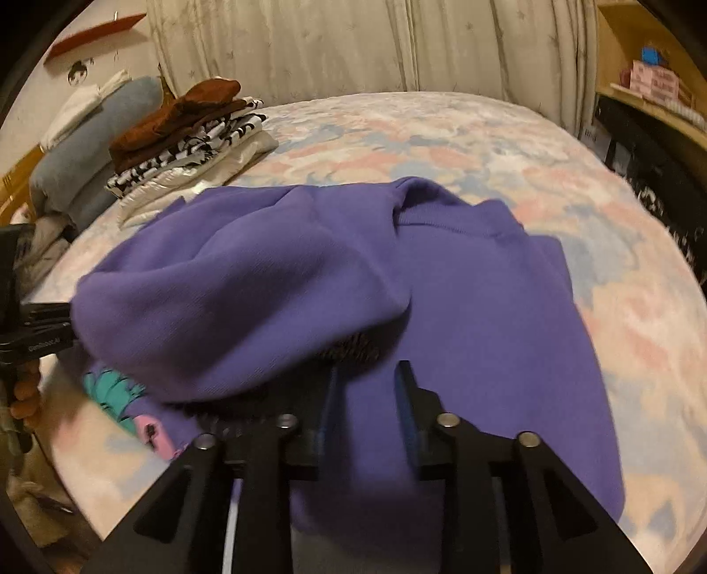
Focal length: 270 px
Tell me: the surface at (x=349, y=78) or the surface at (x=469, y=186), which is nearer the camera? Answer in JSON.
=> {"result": "surface at (x=469, y=186)"}
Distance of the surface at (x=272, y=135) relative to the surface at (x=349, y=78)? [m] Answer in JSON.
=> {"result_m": 0.892}
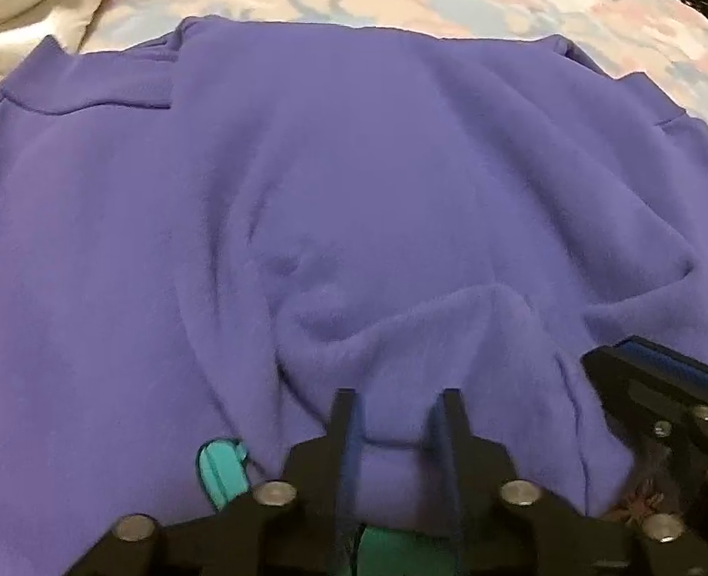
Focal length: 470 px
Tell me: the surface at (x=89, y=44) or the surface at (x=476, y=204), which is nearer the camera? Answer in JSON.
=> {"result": "surface at (x=476, y=204)"}
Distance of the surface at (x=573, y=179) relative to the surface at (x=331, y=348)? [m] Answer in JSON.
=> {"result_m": 0.124}
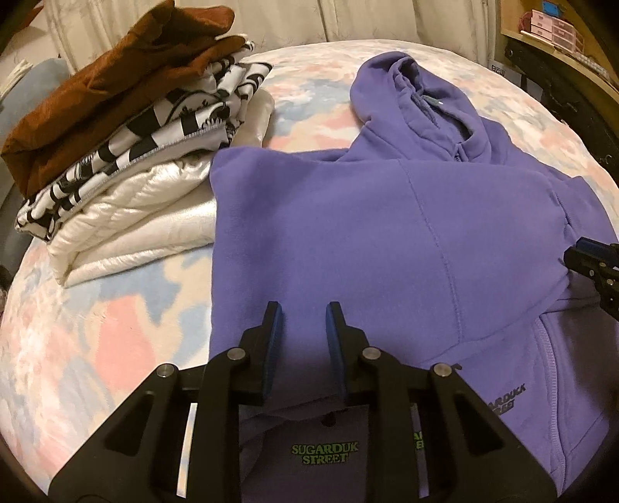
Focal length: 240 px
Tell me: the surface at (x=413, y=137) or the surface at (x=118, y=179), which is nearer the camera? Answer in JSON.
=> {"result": "surface at (x=118, y=179)"}
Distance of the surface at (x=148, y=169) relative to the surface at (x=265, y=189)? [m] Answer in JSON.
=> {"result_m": 0.101}
